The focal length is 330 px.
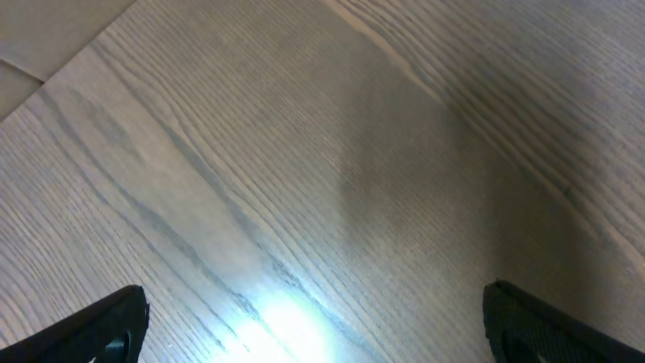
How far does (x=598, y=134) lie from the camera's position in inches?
10.37

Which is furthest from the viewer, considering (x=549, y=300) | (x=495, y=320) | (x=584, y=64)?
(x=584, y=64)

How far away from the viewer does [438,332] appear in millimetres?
251

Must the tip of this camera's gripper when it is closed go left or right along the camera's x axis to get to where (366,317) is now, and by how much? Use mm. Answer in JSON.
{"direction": "right", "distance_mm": 34}

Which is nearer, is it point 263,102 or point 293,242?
point 293,242

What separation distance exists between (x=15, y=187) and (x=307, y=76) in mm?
291

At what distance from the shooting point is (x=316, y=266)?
0.266m

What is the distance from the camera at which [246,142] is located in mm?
288

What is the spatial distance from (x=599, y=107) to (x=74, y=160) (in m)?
0.462

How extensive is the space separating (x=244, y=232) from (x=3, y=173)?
241 millimetres

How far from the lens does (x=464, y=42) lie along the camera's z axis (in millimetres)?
285

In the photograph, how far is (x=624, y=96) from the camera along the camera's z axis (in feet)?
0.873

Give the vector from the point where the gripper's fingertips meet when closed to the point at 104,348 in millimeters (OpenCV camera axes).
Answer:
(-46, 2, -26)

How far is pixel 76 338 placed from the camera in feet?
0.207

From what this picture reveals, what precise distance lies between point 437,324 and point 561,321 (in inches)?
8.12

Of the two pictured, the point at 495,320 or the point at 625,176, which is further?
the point at 625,176

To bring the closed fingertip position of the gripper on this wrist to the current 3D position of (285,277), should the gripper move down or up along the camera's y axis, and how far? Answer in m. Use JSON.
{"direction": "down", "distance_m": 0.044}

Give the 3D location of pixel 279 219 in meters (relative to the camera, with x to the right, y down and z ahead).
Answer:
(-0.038, 0.031, 0.275)

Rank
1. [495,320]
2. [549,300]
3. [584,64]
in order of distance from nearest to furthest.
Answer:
[495,320]
[549,300]
[584,64]

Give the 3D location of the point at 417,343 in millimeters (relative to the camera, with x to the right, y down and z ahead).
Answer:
(72, 124, 251)

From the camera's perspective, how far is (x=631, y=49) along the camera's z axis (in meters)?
0.272

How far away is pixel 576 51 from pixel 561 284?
0.194 meters

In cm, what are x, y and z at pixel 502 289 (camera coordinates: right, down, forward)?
(4.6, 2.7, 8.3)

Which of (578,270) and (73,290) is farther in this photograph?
(73,290)

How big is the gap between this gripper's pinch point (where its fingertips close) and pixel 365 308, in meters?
0.179

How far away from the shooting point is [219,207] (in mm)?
281

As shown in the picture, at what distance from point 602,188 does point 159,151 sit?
14.65 inches
